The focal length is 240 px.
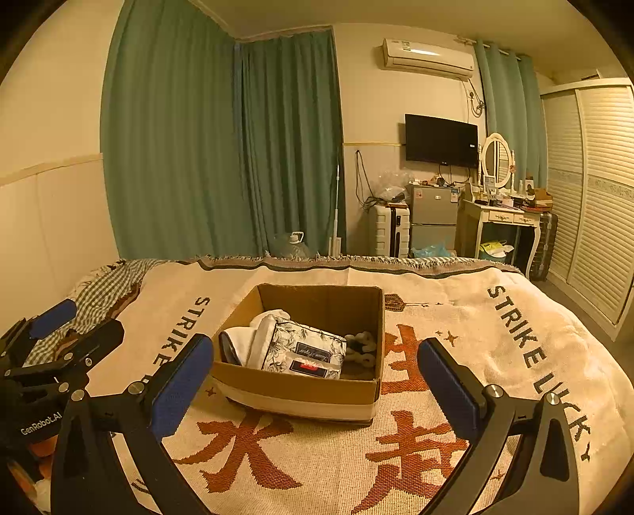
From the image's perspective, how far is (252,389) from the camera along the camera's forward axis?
0.262m

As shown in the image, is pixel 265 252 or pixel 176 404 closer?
pixel 176 404

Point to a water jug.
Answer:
(293, 248)

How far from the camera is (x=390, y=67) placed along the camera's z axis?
5.223 ft

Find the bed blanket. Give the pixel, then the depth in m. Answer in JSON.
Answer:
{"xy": [455, 317], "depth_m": 0.440}

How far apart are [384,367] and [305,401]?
0.560 feet

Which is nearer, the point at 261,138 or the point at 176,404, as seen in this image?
the point at 176,404

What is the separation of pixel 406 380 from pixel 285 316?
8.83 inches

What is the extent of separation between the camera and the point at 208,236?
5.296 feet

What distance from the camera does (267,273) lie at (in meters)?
0.652

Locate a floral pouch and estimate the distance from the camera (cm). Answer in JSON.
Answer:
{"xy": [305, 350], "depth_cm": 28.9}

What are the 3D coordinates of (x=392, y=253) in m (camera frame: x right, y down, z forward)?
(0.605, -0.101, 1.860)

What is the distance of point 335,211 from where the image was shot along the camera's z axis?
87.53 inches

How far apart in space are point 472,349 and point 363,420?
0.840 ft

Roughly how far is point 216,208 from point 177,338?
144.5 centimetres

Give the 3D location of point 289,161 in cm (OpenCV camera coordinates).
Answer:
(-24.2, -97.5, 212.7)

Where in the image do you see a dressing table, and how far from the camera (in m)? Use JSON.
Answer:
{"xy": [502, 221], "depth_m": 1.566}

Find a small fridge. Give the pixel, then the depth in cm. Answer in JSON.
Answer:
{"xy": [430, 221], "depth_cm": 173.8}

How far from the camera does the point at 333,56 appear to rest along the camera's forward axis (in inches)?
65.11

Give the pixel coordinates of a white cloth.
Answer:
[253, 333]

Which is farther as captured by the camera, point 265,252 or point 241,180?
point 265,252

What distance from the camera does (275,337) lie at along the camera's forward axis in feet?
0.940

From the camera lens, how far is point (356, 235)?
7.418 ft
